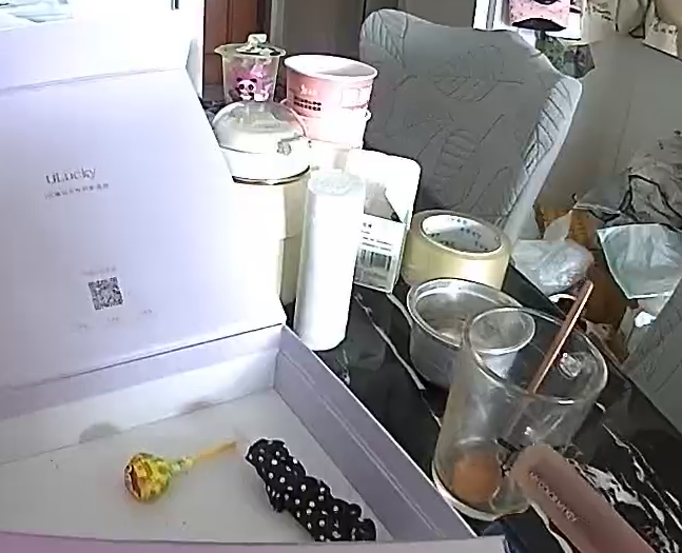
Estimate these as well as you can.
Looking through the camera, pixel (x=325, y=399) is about 39.9 cm away.
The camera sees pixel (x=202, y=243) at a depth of 42.3 cm.
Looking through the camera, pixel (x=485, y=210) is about 75.9 cm away.
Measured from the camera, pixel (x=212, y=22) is 374.3 cm away.
